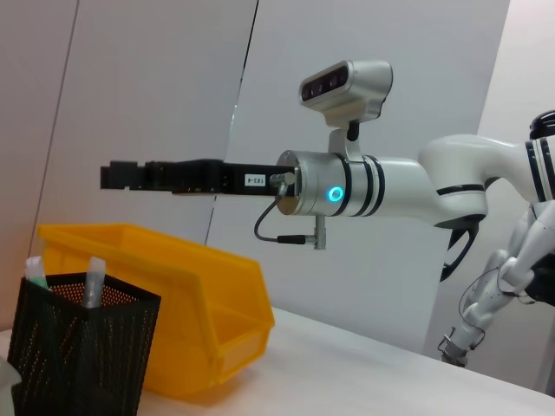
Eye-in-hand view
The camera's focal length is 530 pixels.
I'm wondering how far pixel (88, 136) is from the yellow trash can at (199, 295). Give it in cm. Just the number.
26.1
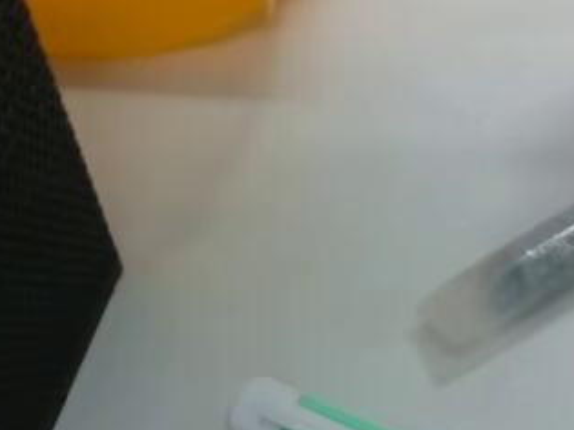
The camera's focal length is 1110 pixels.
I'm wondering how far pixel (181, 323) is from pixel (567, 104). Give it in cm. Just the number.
11.1
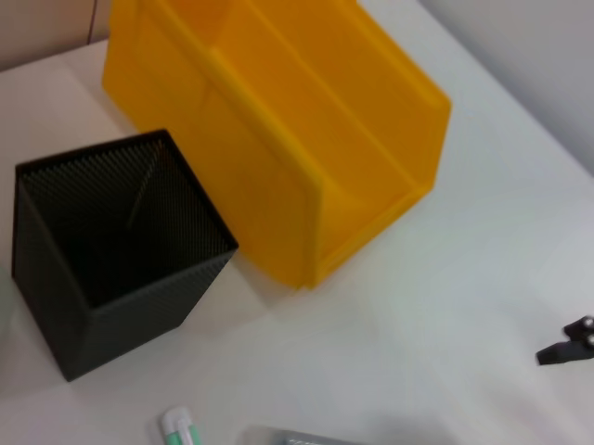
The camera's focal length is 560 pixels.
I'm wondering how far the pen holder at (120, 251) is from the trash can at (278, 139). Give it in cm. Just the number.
12.9
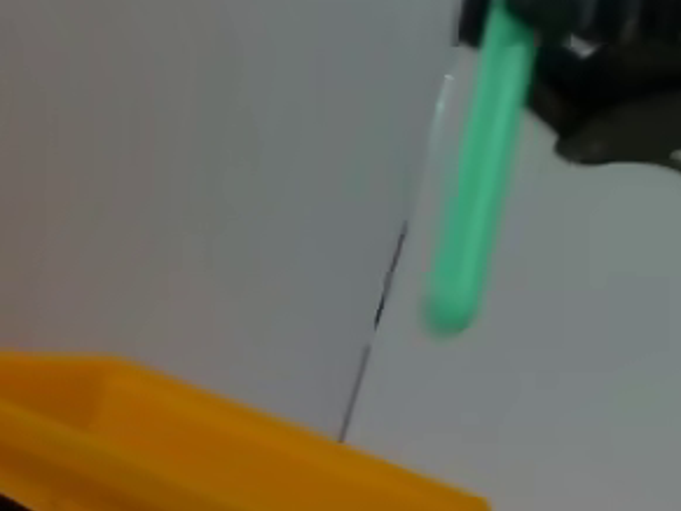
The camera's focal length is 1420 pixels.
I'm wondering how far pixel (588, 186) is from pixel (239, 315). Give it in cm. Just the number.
23.2
